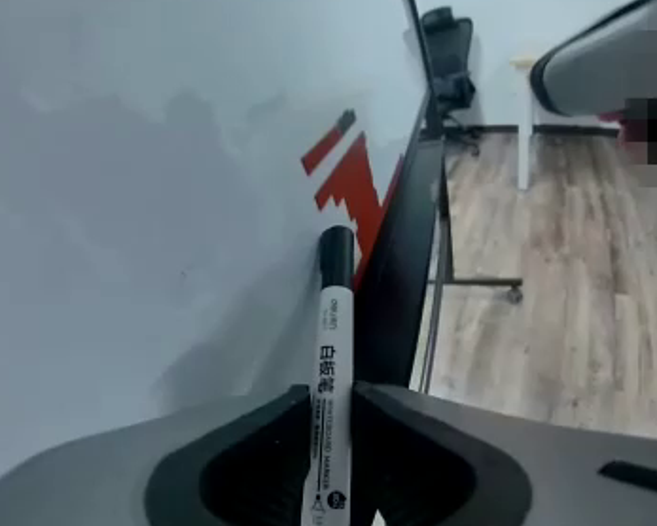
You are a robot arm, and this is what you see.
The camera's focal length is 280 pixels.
i need the depth for the office chair
In inches, please. Answer: 66.4 inches.
Distance, the spot at <479, 315> to the spot at <563, 316>? In inches, please. Answer: 13.5 inches.
Do you see a white whiteboard marker anywhere? Answer yes or no. Answer: Yes.
